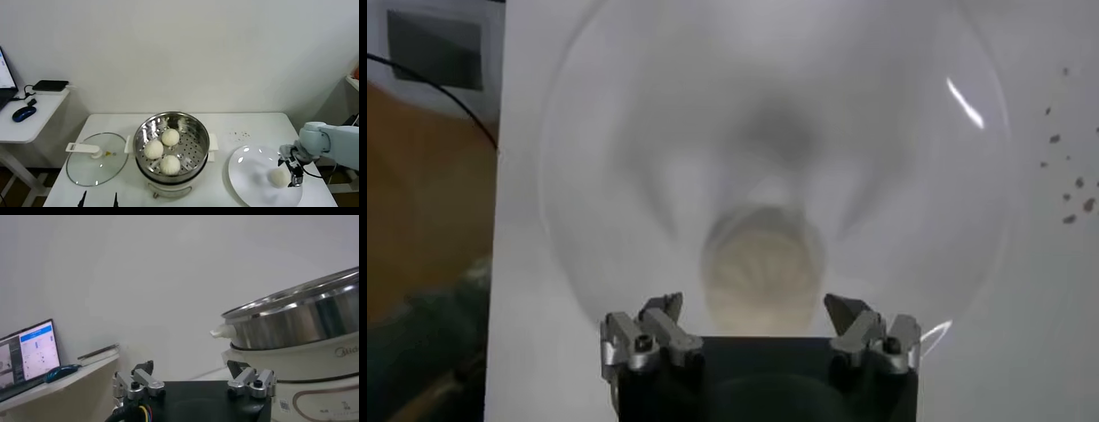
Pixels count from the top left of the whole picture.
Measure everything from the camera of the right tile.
1. At what distance from the camera does the plate @ column 596, row 207 appear in centimetres? Just the number.
25.0
2. Tell me whether pixel column 708, row 331 is closer to the camera than pixel column 869, row 356. Return a boolean.
false
3. how far is the plate @ column 596, row 207 from pixel column 963, row 216 in real life
(Unit: centimetres) Just the number.
26.1
4. How far back from the lens is pixel column 649, row 284 in centimetres? Just the number.
26.6
